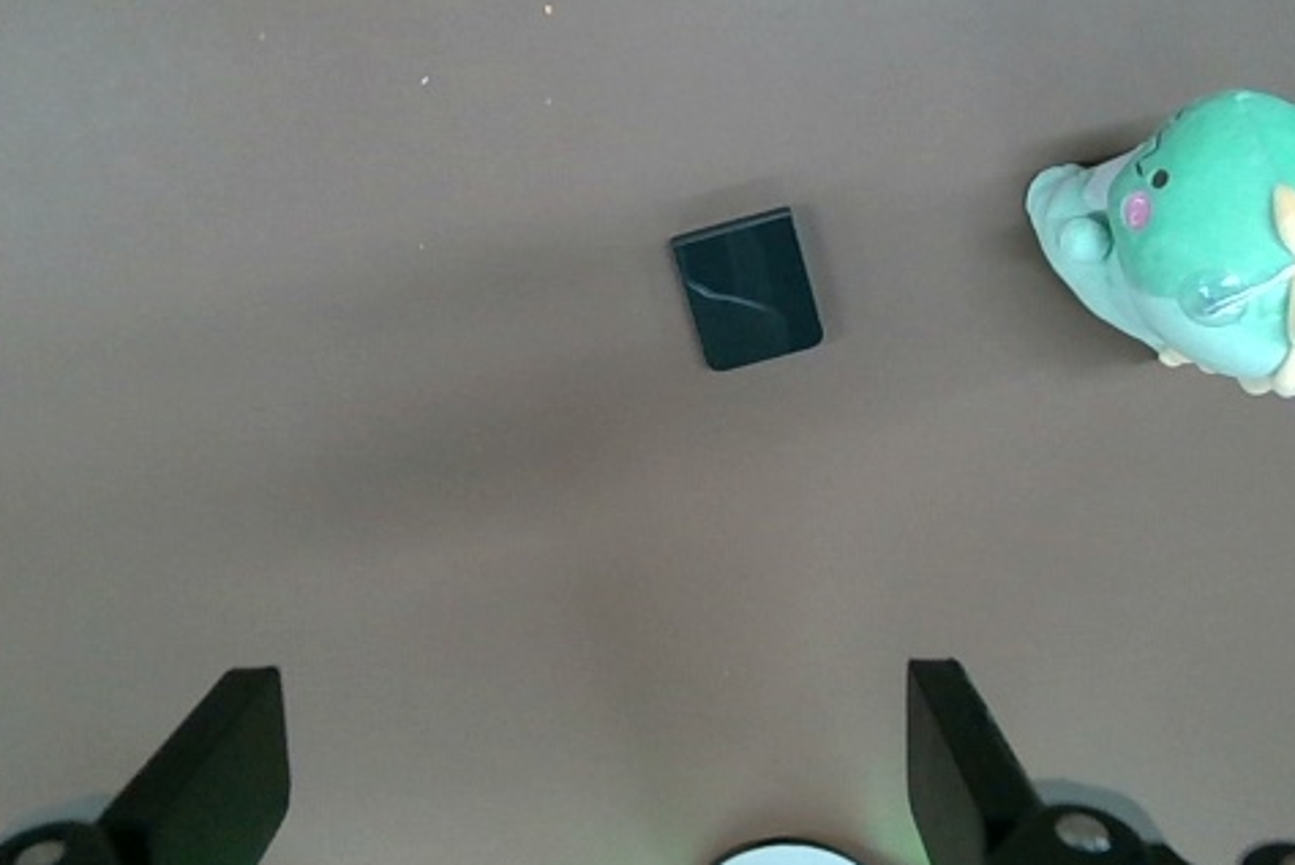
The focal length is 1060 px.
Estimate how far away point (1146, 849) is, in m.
0.102
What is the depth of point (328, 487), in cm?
67.5
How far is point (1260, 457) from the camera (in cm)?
62.3
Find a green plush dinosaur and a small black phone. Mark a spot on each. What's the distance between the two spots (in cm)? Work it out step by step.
Green plush dinosaur: at (1203, 238), depth ~ 43.2 cm
Small black phone: at (745, 290), depth ~ 61.6 cm
Gap in the image plane ~ 17.6 cm
Depth gap = 61.6 - 43.2 = 18.4 cm
Total distance = sqrt(gap in the image plane**2 + depth gap**2) = sqrt(17.6**2 + 18.4**2) = 25.5 cm
